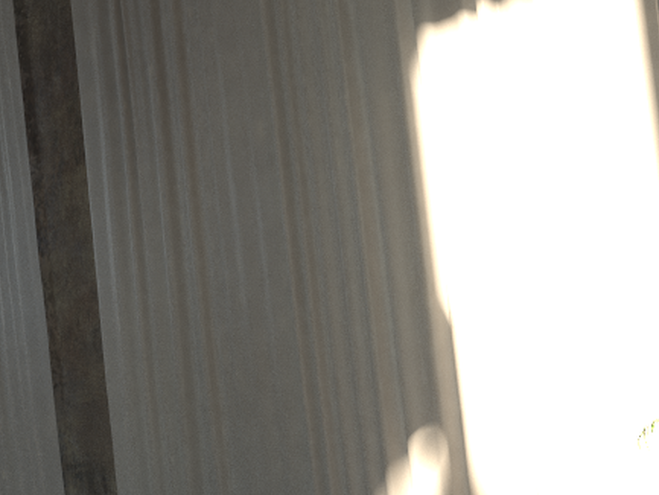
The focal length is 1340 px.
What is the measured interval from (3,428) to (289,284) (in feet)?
14.5

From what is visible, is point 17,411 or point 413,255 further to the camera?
point 17,411

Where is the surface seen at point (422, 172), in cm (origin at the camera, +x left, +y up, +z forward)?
(-68, 53, 977)

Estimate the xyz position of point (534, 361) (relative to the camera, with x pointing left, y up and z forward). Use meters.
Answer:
(-1.39, -0.77, 8.97)

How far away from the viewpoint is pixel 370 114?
10089 mm

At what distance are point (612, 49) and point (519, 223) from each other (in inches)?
51.0

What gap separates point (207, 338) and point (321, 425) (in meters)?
1.52

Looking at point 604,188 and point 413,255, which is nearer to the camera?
point 604,188

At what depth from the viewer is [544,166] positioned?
902 centimetres

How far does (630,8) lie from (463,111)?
4.78 feet

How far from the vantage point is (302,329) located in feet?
34.5

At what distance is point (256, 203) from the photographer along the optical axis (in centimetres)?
1100

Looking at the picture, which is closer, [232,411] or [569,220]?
[569,220]

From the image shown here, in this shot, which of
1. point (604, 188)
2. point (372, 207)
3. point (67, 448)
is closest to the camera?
point (604, 188)

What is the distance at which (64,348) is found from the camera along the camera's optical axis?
13.1 metres

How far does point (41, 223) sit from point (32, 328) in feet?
3.45

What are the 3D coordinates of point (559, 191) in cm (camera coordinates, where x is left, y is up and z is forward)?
(-153, 37, 888)

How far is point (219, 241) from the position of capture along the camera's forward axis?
11.3 meters

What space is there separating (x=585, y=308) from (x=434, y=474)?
1.76 metres

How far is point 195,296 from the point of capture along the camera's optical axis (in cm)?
1154

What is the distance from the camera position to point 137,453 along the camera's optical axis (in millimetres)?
11978

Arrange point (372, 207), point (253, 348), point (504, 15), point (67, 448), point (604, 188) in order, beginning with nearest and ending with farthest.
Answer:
point (604, 188)
point (504, 15)
point (372, 207)
point (253, 348)
point (67, 448)

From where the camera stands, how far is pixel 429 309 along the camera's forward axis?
9.62 meters
